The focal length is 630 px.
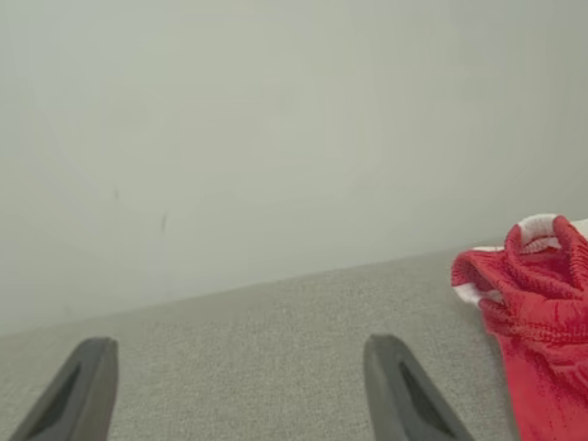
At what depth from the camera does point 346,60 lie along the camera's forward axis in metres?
0.485

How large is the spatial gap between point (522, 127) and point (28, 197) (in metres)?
0.407

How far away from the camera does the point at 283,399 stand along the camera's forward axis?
0.276m

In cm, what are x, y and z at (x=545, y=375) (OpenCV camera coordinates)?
(9.6, 6.0, 23.9)

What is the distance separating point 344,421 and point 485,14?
1.123 ft

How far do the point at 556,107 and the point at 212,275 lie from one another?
0.313m

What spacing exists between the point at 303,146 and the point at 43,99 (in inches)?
8.14

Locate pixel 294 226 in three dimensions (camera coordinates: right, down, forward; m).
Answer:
(0.000, 0.005, 0.537)

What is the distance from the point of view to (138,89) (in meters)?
0.487

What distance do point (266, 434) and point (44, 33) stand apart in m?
0.357

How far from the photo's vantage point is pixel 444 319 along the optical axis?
1.030 feet

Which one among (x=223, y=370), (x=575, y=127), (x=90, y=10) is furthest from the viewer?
(x=575, y=127)

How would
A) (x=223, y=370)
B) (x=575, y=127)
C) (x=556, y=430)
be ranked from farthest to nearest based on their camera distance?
1. (x=575, y=127)
2. (x=223, y=370)
3. (x=556, y=430)

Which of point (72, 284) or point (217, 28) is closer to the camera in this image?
point (217, 28)

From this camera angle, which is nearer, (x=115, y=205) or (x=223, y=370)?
(x=223, y=370)

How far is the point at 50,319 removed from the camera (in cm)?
56.3

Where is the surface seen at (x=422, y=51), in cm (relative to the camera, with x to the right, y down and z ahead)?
(9.5, -12.5, 48.5)

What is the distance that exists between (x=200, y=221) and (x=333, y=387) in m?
0.281

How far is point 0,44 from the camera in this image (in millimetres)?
469

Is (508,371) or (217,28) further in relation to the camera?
(217,28)

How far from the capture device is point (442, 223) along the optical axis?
541mm

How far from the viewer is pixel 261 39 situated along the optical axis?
47.8 cm

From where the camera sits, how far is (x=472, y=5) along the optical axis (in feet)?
1.555
